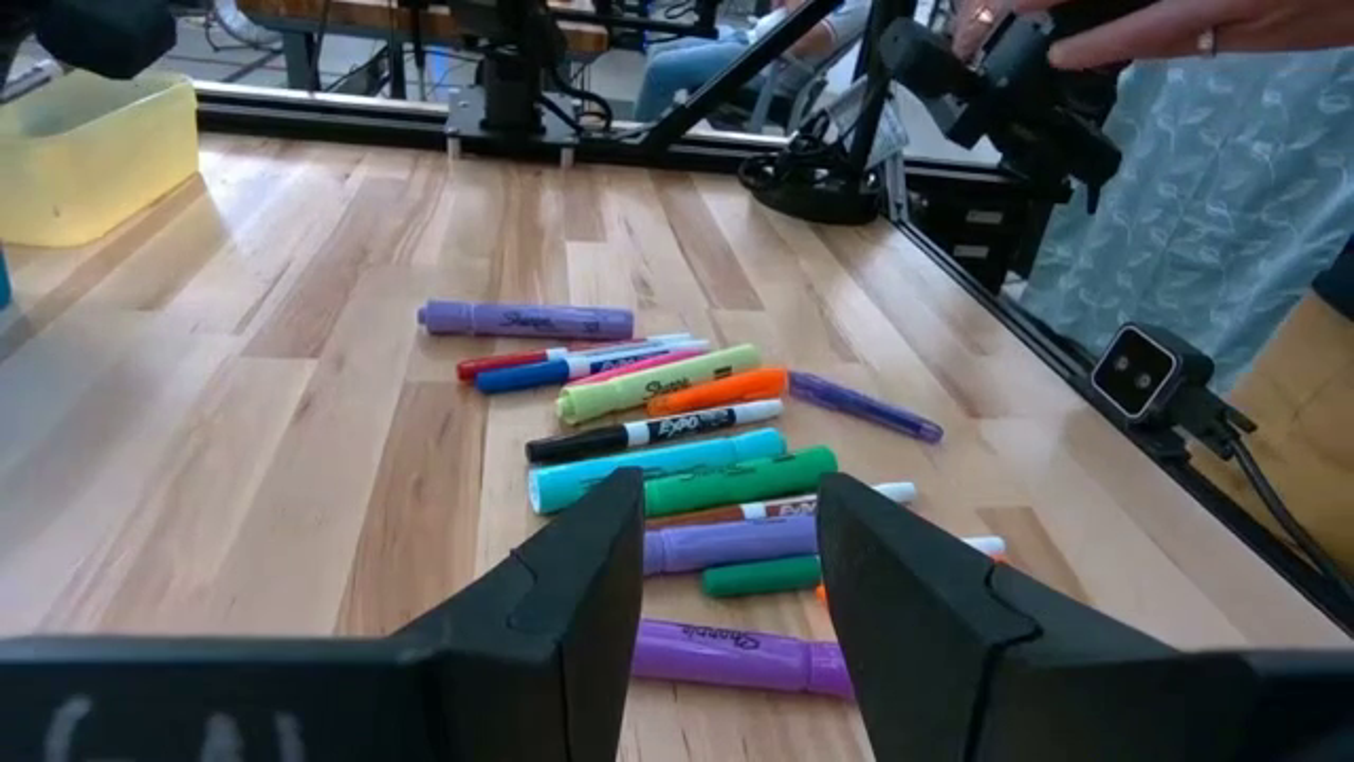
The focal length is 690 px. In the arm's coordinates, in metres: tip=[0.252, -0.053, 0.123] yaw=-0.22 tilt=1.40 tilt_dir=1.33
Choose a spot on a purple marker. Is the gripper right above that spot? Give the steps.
Purple marker: pixel (684, 652)
Spot straight below the gripper: below the picture
Offset right in the picture ≈ 0.006 m
Offset up in the picture ≈ 0.069 m
Picture right, in the arm's axes = (cos(yaw), sin(yaw)) = (cos(-0.22), sin(-0.22)) = (0.976, -0.218)
Picture up, in the arm's axes = (-sin(yaw), cos(yaw)) = (0.218, 0.976)
Move = offset right × picture right + offset up × picture up = 0.006 × (0.976, -0.218) + 0.069 × (0.218, 0.976) = (0.021, 0.066) m
New position = tip + move = (0.252, -0.053) + (0.021, 0.066) = (0.273, 0.013) m
Length of the move = √(0.021² + 0.066²) = 0.069 m
Lined up (within 0.02 m)? 0.069 ≥ 0.02, so no
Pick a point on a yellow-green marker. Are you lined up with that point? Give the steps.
Yellow-green marker: pixel (589, 401)
Spot straight below the gripper: below the picture
Offset right in the picture ≈ -0.044 m
Offset up in the picture ≈ 0.209 m
Picture right, in the arm's axes = (cos(yaw), sin(yaw)) = (cos(-0.22), sin(-0.22)) = (0.976, -0.218)
Picture up, in the arm's axes = (-sin(yaw), cos(yaw)) = (0.218, 0.976)
Move = offset right × picture right + offset up × picture up = -0.044 × (0.976, -0.218) + 0.209 × (0.218, 0.976) = (0.003, 0.214) m
New position = tip + move = (0.252, -0.053) + (0.003, 0.214) = (0.255, 0.161) m
Length of the move = √(0.003² + 0.214²) = 0.214 m
Lined up (within 0.02 m)? 0.214 ≥ 0.02, so no
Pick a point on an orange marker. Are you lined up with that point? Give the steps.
Orange marker: pixel (758, 384)
Spot straight below the gripper: below the picture
Offset right in the picture ≈ 0.046 m
Offset up in the picture ≈ 0.247 m
Picture right, in the arm's axes = (cos(yaw), sin(yaw)) = (cos(-0.22), sin(-0.22)) = (0.976, -0.218)
Picture up, in the arm's axes = (-sin(yaw), cos(yaw)) = (0.218, 0.976)
Move = offset right × picture right + offset up × picture up = 0.046 × (0.976, -0.218) + 0.247 × (0.218, 0.976) = (0.099, 0.231) m
New position = tip + move = (0.252, -0.053) + (0.099, 0.231) = (0.351, 0.178) m
Length of the move = √(0.099² + 0.231²) = 0.251 m
Lined up (within 0.02 m)? 0.251 ≥ 0.02, so no
